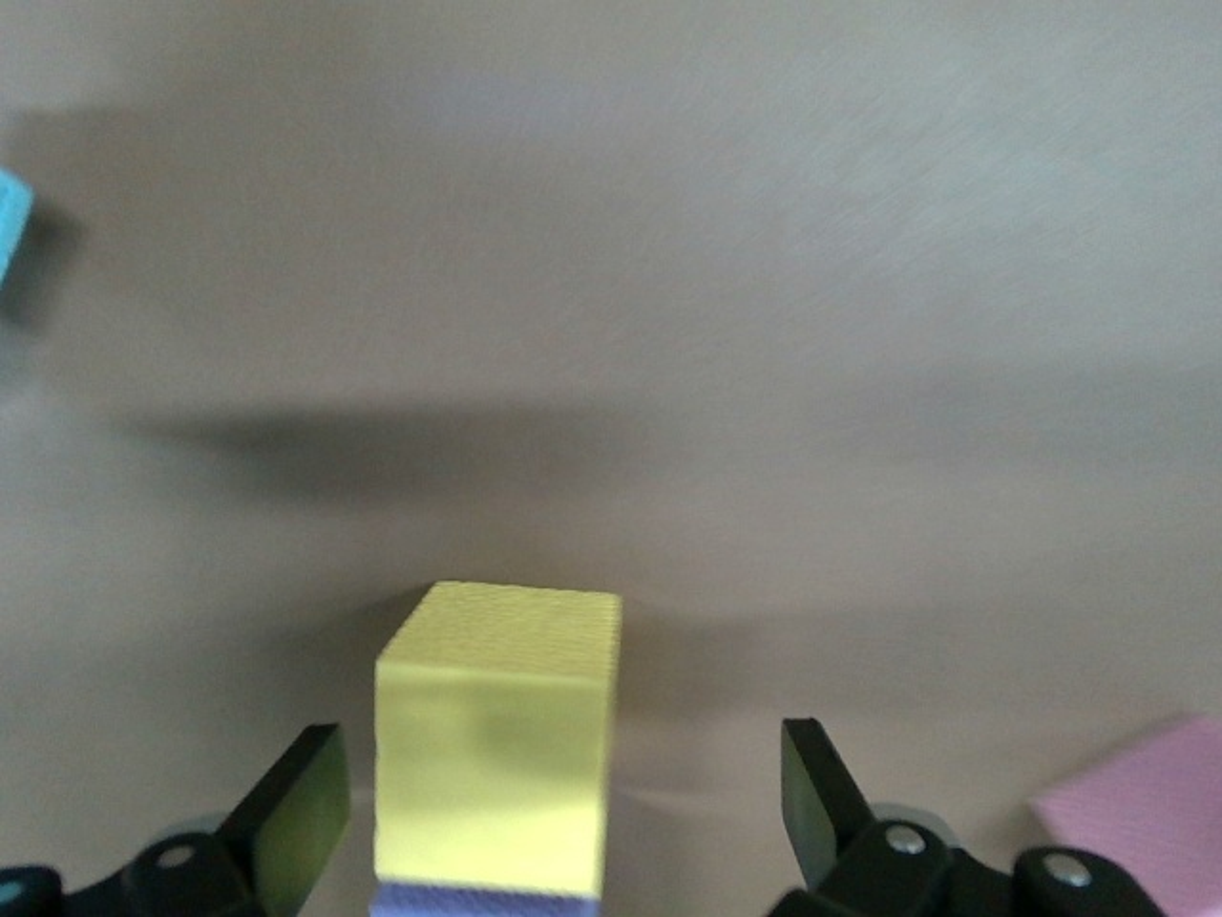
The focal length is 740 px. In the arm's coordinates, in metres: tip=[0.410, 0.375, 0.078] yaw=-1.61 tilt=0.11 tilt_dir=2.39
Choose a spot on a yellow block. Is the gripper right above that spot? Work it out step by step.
Yellow block: pixel (501, 734)
Where the gripper would land: (568, 723)
Offset right in the picture ≈ -0.015 m
Offset up in the picture ≈ -0.003 m
Picture right, in the arm's axes = (cos(yaw), sin(yaw)) = (cos(-1.61), sin(-1.61)) = (-0.039, -0.999)
Picture up, in the arm's axes = (-sin(yaw), cos(yaw)) = (0.999, -0.039)
Move = offset right × picture right + offset up × picture up = -0.015 × (-0.039, -0.999) + (-0.003) × (0.999, -0.039) = (-0.002, 0.015) m
New position = tip + move = (0.410, 0.375) + (-0.002, 0.015) = (0.408, 0.390) m
Distance to move = √((-0.002)² + 0.015²) = 0.015 m
Lined up (within 0.02 m)? 0.015 < 0.02, so yes
